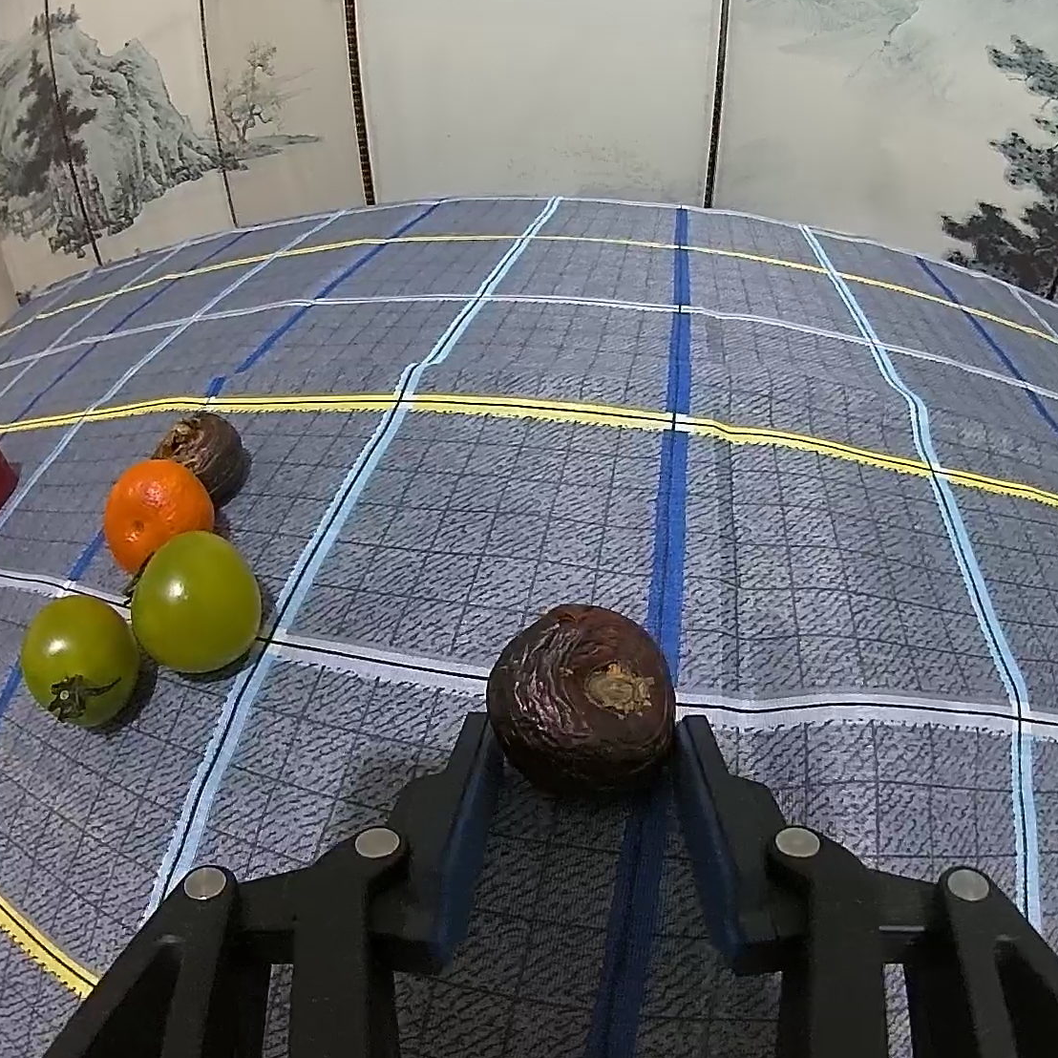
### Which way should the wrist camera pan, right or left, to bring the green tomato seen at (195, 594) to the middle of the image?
Left

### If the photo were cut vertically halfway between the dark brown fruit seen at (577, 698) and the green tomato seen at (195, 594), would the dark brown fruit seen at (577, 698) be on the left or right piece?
Right

